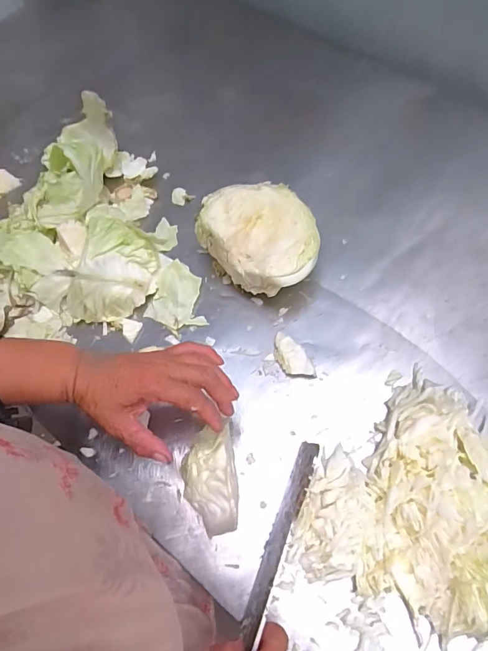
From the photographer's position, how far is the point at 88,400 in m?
0.377

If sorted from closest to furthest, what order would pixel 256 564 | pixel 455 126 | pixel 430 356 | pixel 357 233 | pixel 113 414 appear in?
pixel 113 414 → pixel 256 564 → pixel 430 356 → pixel 357 233 → pixel 455 126

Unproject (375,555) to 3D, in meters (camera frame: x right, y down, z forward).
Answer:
(0.129, 0.226, 0.414)

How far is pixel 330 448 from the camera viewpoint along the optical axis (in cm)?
47.1

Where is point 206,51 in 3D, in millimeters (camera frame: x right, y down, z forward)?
(-70, -517, 798)

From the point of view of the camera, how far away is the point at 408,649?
39.0 cm

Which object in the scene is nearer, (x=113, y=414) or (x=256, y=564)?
(x=113, y=414)

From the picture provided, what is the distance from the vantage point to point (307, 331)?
54.5cm

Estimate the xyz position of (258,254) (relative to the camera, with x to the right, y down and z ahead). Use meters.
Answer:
(0.017, -0.087, 0.520)

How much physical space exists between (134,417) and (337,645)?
0.286 m

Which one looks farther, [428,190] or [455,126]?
[455,126]

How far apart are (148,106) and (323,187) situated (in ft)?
1.272

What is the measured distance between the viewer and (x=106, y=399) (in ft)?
1.223

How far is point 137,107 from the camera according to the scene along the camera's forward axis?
790 mm

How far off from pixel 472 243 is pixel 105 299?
19.61 inches

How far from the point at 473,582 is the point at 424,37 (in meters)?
0.863

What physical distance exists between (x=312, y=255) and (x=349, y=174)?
8.79 inches

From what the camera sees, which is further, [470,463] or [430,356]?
[430,356]

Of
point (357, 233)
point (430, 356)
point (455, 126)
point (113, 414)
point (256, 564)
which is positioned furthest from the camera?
point (455, 126)

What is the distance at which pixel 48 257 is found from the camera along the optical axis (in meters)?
0.551

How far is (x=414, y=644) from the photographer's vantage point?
1.287 ft

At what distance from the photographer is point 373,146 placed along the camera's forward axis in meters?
0.696

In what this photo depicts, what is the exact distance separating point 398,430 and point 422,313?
16.4cm
